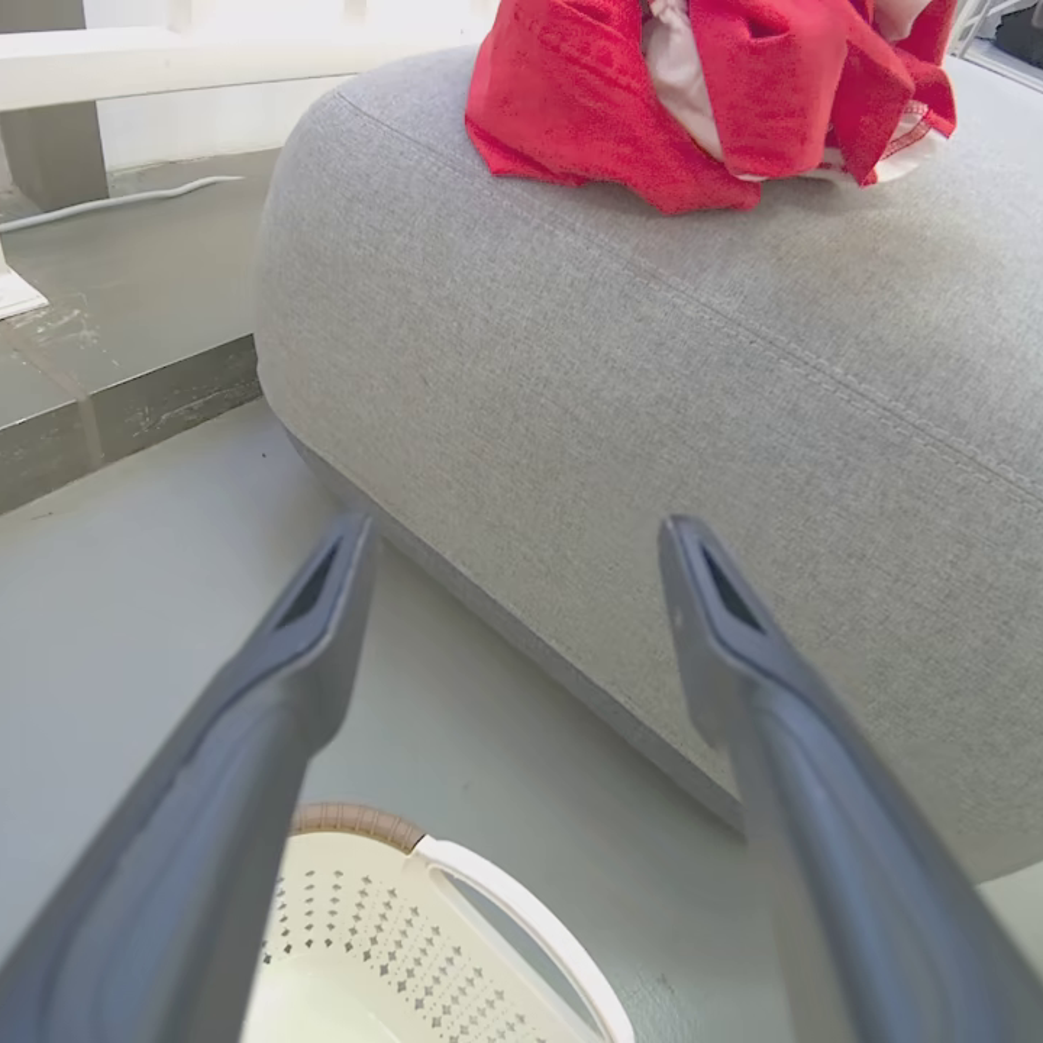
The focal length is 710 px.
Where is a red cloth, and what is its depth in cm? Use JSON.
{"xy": [813, 84], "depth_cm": 25.7}
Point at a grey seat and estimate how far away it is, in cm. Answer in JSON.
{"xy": [890, 374], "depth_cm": 28.4}
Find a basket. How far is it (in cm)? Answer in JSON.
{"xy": [394, 968], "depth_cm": 34.8}
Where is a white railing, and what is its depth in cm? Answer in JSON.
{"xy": [155, 60], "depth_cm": 55.7}
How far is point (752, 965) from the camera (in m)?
0.425
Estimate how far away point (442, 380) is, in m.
0.372
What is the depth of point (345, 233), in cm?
37.9
